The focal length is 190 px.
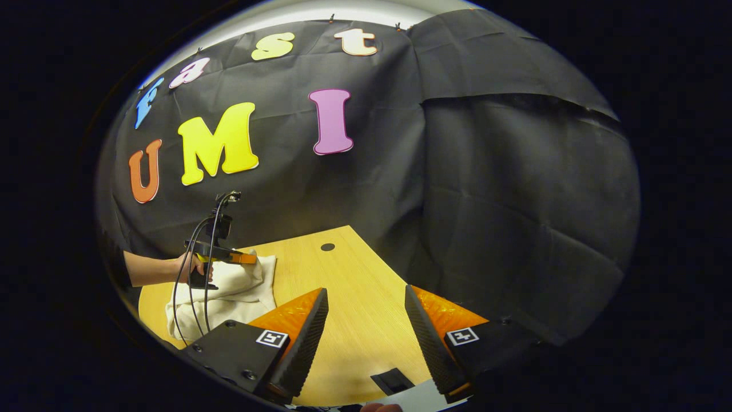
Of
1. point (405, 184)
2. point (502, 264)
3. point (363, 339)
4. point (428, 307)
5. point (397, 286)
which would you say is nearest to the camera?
point (428, 307)

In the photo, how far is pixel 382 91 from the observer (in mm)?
650

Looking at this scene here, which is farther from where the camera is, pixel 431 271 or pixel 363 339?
pixel 431 271

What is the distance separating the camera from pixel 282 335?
6.6 centimetres

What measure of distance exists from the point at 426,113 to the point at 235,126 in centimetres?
79.7

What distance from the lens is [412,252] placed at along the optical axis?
3.115 ft

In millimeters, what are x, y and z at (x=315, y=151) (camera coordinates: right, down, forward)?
(-197, -256, 653)

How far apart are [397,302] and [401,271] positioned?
2.084 ft

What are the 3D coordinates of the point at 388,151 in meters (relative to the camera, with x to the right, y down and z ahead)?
(0.092, -0.288, 0.753)

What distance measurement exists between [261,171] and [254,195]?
0.359ft

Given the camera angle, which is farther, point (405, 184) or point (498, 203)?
point (405, 184)

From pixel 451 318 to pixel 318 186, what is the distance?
0.702 m

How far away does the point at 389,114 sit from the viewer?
2.269ft

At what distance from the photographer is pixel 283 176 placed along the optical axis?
2.098ft

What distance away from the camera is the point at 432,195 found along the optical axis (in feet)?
2.512

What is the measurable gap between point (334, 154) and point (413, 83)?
56.1 centimetres

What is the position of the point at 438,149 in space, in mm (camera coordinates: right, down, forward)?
(295, -290, 683)

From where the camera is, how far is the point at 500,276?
51.4 cm

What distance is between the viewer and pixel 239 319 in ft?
0.962

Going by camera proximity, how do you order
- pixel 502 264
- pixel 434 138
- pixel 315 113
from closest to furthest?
pixel 502 264, pixel 315 113, pixel 434 138

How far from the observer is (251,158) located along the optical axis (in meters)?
0.560

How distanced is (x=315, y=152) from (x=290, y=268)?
48.6cm

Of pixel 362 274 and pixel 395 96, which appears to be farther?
pixel 395 96
